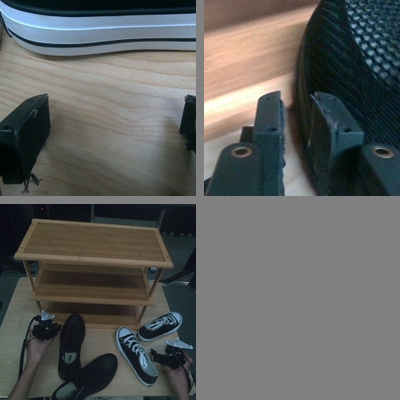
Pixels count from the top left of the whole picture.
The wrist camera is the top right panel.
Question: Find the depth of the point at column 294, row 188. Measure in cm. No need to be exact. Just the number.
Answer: 13

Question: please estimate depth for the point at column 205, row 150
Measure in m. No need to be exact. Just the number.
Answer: 0.13

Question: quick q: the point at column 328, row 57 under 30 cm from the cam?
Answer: Yes.

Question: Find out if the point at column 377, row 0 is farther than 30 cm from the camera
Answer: No.

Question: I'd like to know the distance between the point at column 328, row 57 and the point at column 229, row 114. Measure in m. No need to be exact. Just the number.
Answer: 0.06

